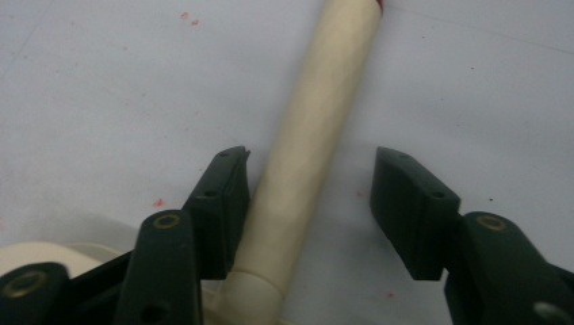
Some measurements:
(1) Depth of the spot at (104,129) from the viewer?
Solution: Approx. 11.9 centimeters.
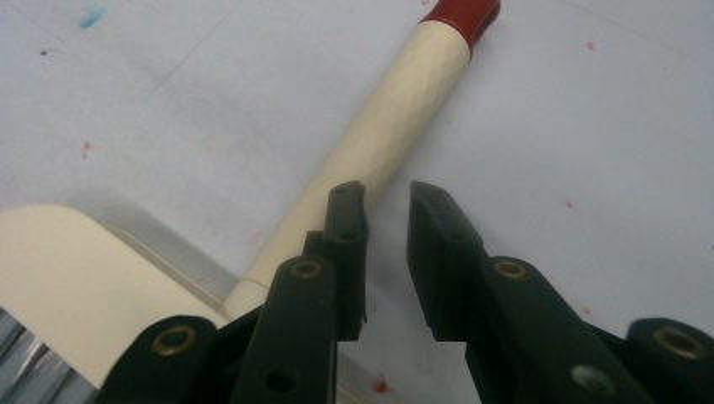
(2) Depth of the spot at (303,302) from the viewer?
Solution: Approx. 6.2 centimeters.
